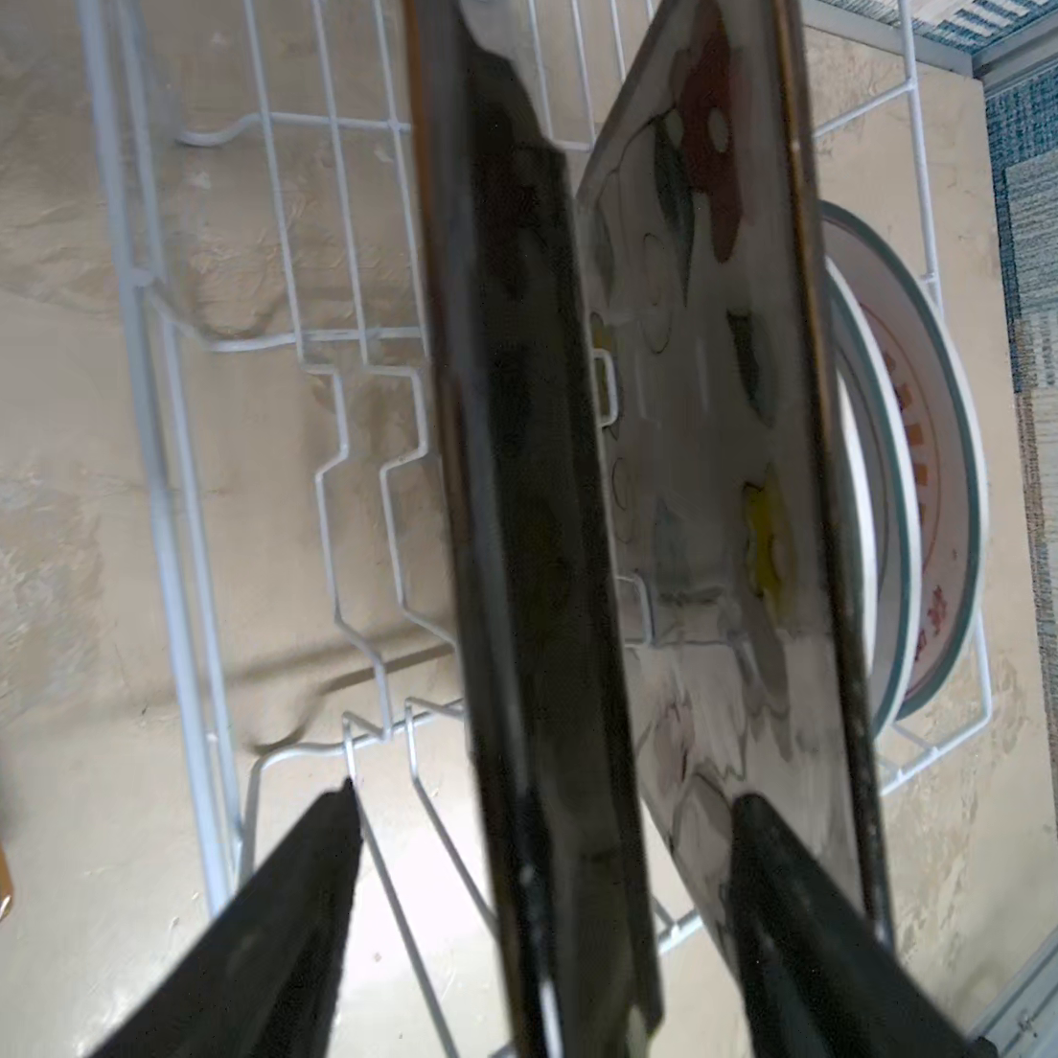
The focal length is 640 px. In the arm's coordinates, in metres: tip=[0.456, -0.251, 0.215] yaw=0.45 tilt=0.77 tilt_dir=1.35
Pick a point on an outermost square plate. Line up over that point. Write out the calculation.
Outermost square plate: pixel (697, 189)
Where the gripper would land: (303, 649)
Offset right in the image ≈ 0.033 m
Offset up in the image ≈ 0.104 m
Image right, in the arm's axes = (cos(yaw), sin(yaw)) = (cos(0.45), sin(0.45)) = (0.900, 0.435)
Image up, in the arm's axes = (-sin(yaw), cos(yaw)) = (-0.435, 0.900)
Move = offset right · image right + offset up · image up = 0.033 · (0.900, 0.435) + 0.104 · (-0.435, 0.900) = (-0.016, 0.108) m
Target = tip + move = (0.456, -0.251) + (-0.016, 0.108) = (0.440, -0.143) m
Distance to move = √((-0.016)² + 0.108²) = 0.109 m
Lined up already (within 0.02 m)? 0.109 ≥ 0.02, so no
